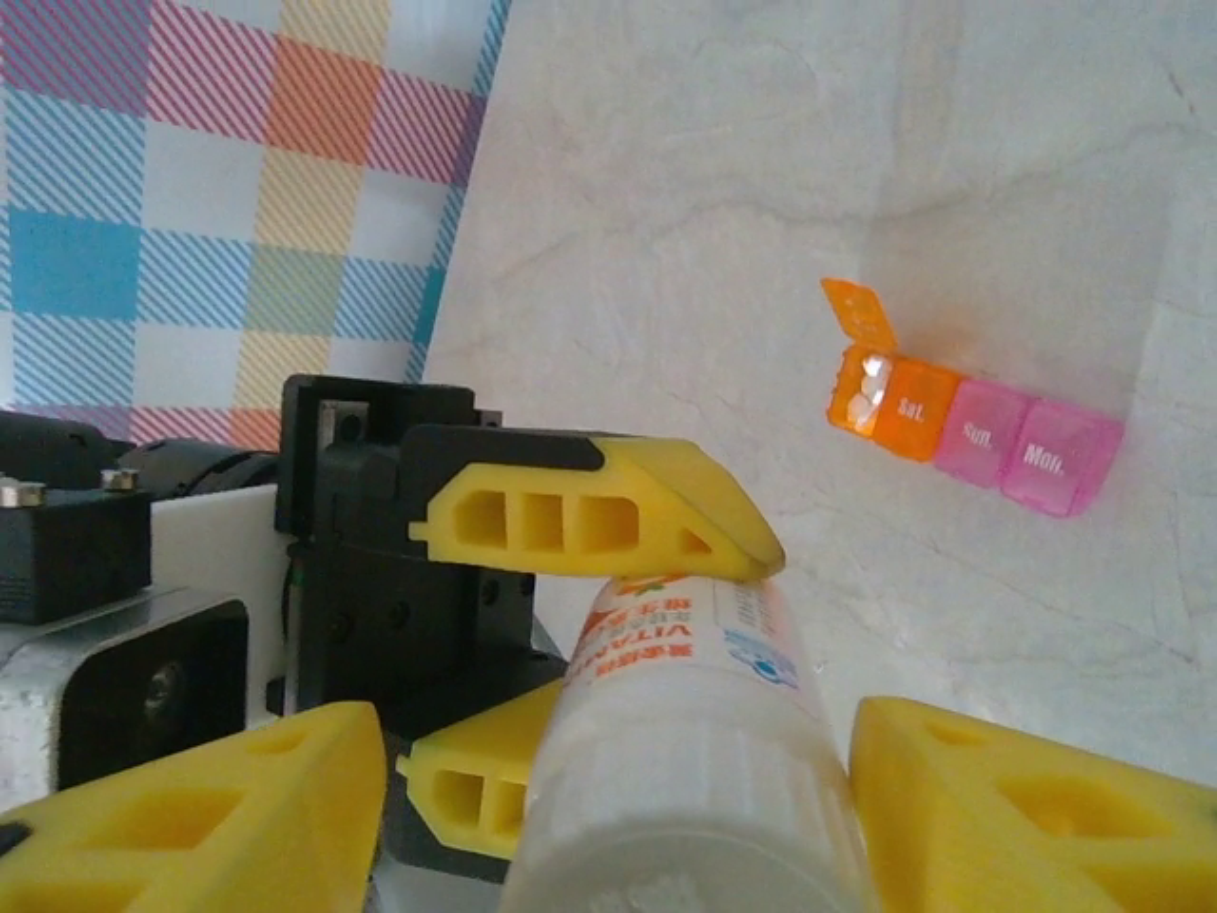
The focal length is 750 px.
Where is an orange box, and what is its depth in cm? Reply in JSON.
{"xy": [915, 407], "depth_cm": 31.4}
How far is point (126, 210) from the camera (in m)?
0.608
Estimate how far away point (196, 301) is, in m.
0.675
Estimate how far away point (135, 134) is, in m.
0.584
